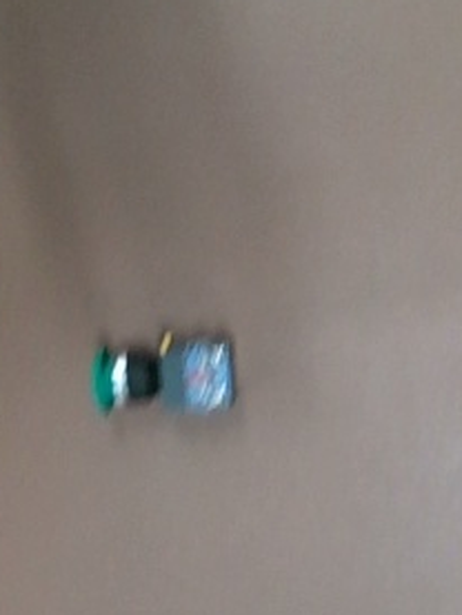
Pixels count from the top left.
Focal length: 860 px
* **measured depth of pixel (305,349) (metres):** 0.487
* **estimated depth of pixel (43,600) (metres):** 0.507
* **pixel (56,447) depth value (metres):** 0.509
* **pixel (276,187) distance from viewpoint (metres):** 0.493
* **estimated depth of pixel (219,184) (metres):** 0.498
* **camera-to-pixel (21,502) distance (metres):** 0.512
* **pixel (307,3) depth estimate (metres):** 0.493
